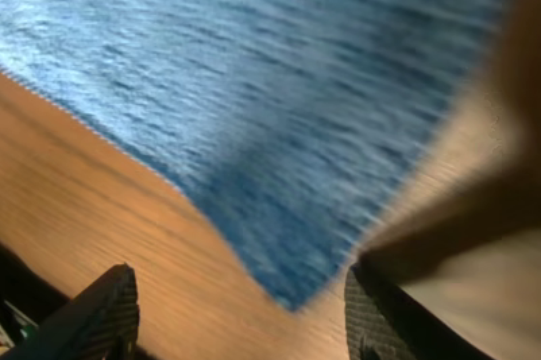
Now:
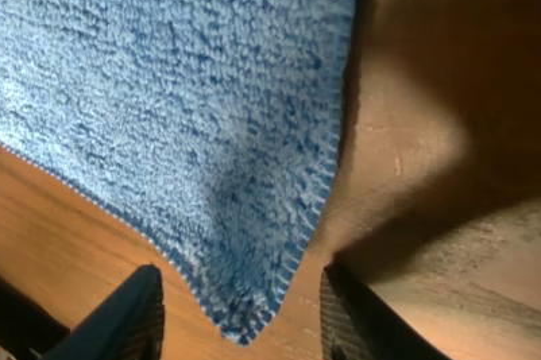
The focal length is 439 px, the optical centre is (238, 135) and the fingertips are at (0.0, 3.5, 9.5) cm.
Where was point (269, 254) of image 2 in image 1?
[333, 210]
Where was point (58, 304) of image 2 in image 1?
[40, 256]
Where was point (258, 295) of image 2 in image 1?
[314, 257]
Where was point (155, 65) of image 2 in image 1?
out of view
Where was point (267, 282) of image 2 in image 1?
[329, 243]
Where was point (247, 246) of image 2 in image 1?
[303, 198]
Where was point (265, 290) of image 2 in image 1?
[324, 252]
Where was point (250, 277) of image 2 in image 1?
[306, 234]
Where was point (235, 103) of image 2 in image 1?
[327, 19]
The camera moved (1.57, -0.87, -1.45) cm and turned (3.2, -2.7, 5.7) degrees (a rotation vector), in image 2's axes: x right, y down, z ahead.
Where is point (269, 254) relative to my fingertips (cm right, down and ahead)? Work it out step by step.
Same point in image 1: (333, 210)
Lens distortion: small
With the camera's turn undone = (333, 210) rotated by (-3.2, 2.7, -5.7) degrees = (364, 225)
Parallax in x = 364 − 269 = 95 px
Pixels from centre = 364 − 238 = 126 px
Depth = (focal length × move right − pixels from centre × move ahead) / parallax = (439 × 1.57 − 126 × (-1.45)) / 95 = (689.23 − (-182.7)) / 95 = 871.93 / 95 = 9.2 cm
Right of the camera = (x − centre x) × depth / focal length = (269 − 238) × 9.2 / 439 = 0.6 cm
Down from the camera = (y − centre y) × depth / focal length = (254 − 135) × 9.2 / 439 = 2.5 cm
From the fingertips = (right, down, depth) − fingertips = (0.6, 2.5, 9.2) − (0.0, 3.5, 9.5) = (0.6, -1.0, -0.3) cm
Between the fingers? maybe
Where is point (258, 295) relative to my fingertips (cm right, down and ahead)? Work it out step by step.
Same point in image 1: (314, 257)
Lens distortion: small
With the camera's turn undone = (314, 257) rotated by (-3.2, 2.7, -5.7) degrees = (350, 276)
Parallax in x = 350 − 258 = 92 px
Pixels from centre = 350 − 238 = 112 px
Depth = (focal length × move right − pixels from centre × move ahead) / parallax = (439 × 1.57 − 112 × (-1.45)) / 92 = (689.23 − (-162.4)) / 92 = 851.63 / 92 = 9.3 cm
Right of the camera = (x − centre x) × depth / focal length = (258 − 238) × 9.3 / 439 = 0.4 cm
Down from the camera = (y − centre y) × depth / focal length = (295 − 135) × 9.3 / 439 = 3.4 cm
From the fingertips = (right, down, depth) − fingertips = (0.4, 3.4, 9.3) − (0.0, 3.5, 9.5) = (0.4, -0.1, -0.2) cm
Between the fingers? yes
